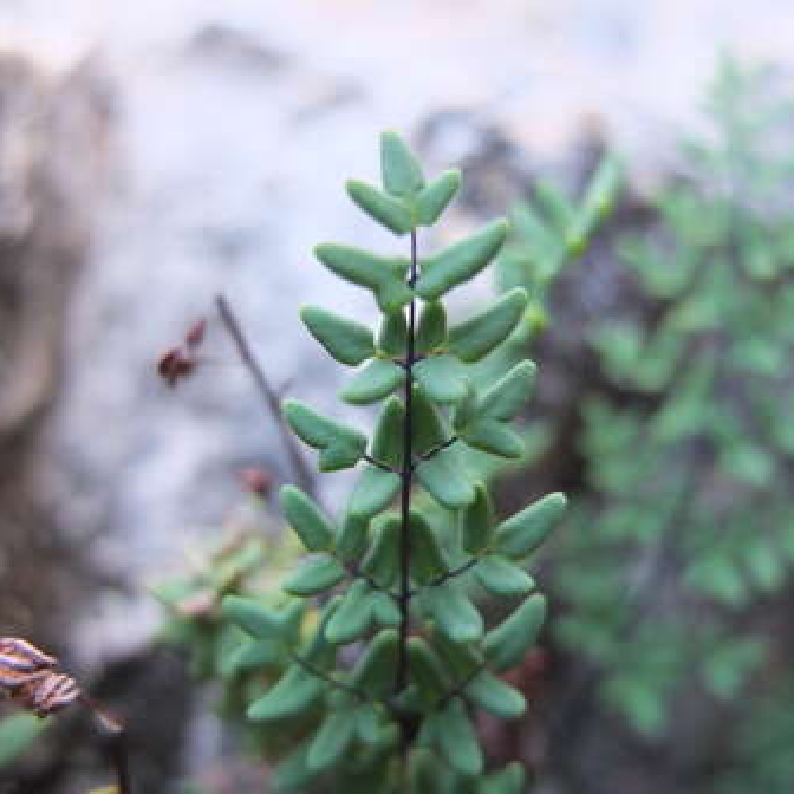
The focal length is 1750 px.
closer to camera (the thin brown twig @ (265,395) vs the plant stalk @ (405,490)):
The plant stalk.
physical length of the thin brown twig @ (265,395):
2.1 centimeters.
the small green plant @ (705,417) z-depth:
20.6 centimeters.
